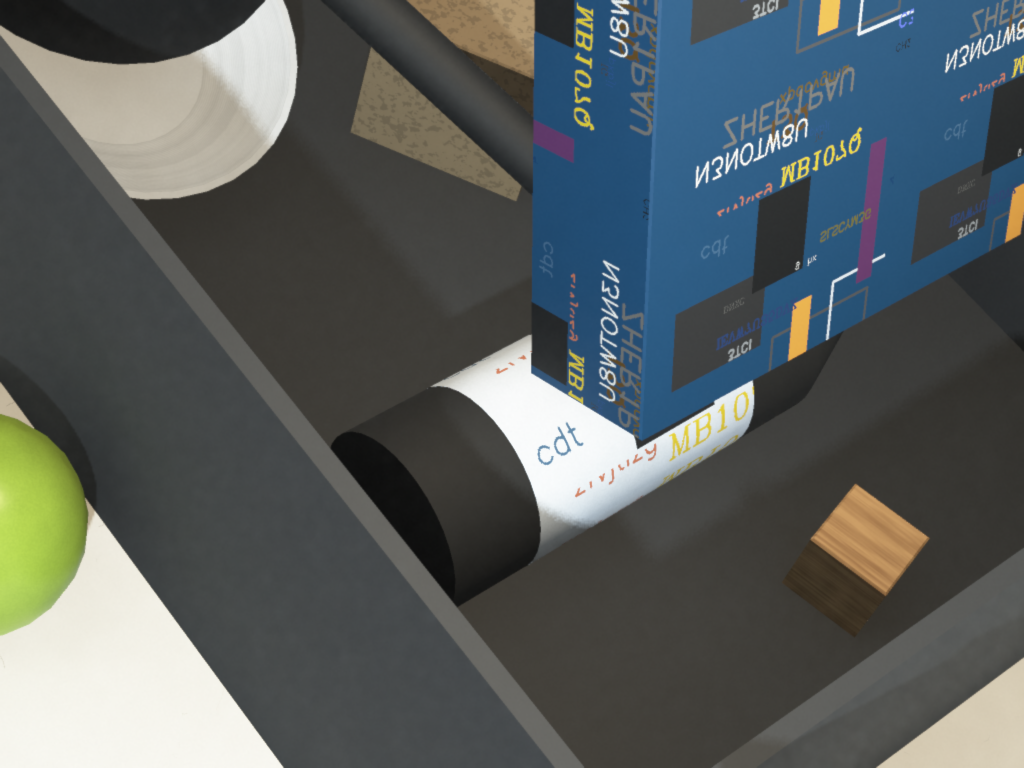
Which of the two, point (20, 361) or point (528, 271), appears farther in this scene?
point (528, 271)

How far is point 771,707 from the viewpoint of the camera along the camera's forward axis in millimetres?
795

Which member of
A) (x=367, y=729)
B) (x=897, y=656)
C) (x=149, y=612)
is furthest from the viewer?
(x=149, y=612)

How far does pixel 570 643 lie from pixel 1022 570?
0.202 metres

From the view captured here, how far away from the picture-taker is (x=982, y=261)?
0.926 meters

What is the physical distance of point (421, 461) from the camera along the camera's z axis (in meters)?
0.732

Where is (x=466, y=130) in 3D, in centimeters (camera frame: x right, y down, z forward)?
(-1.7, -9.5, 77.6)

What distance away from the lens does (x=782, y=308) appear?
29.29 inches

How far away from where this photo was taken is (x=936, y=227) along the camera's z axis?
793 millimetres

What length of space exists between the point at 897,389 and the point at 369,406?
234 mm

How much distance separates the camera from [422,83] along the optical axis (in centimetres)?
77.5

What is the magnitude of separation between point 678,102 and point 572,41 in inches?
1.60

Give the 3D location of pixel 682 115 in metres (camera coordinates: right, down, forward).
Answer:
(0.054, -0.085, 0.658)

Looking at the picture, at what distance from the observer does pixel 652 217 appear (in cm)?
67.0

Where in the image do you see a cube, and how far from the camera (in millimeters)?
[854,560], 799 millimeters

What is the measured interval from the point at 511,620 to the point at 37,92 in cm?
26.8

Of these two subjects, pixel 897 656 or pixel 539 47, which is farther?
pixel 539 47

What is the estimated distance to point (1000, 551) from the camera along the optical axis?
86.3cm
